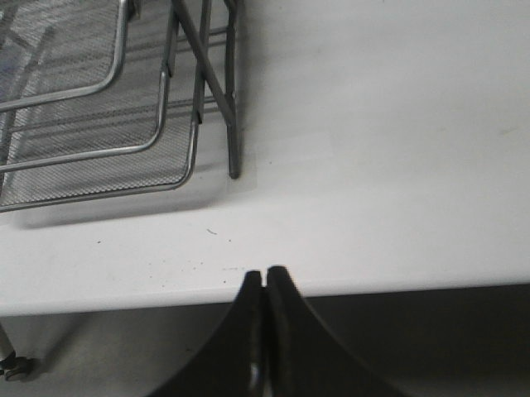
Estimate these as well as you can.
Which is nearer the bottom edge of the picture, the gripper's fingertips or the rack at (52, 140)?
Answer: the gripper's fingertips
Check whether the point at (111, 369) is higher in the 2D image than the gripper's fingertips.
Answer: no
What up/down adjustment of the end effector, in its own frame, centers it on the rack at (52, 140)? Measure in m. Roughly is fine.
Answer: down by 0.04 m
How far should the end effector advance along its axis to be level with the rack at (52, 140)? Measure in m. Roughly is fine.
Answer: 0.37 m
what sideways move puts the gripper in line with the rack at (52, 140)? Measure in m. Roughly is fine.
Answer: left by 0.25 m
